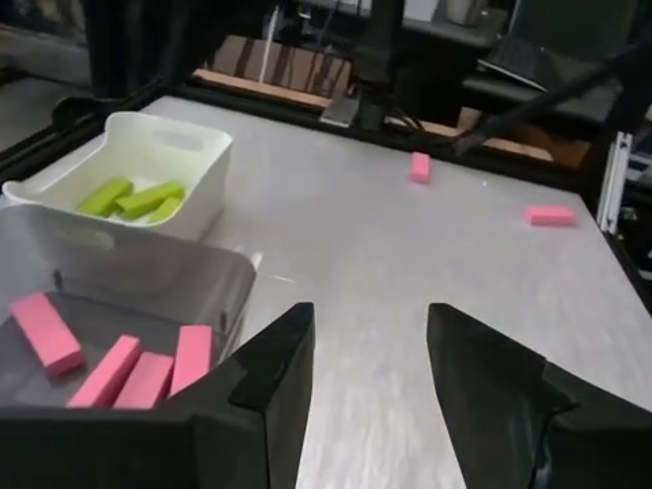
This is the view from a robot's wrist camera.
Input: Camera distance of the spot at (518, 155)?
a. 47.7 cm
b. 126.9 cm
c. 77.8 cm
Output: c. 77.8 cm
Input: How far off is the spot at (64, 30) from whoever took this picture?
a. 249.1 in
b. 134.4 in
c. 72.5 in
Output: b. 134.4 in
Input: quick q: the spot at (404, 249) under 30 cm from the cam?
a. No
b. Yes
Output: a. No
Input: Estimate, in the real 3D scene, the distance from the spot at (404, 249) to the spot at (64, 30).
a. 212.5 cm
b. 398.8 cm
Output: b. 398.8 cm
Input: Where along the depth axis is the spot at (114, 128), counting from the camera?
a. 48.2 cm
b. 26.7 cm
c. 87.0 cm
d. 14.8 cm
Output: a. 48.2 cm
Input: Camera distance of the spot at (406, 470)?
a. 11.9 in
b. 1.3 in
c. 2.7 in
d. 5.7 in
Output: a. 11.9 in
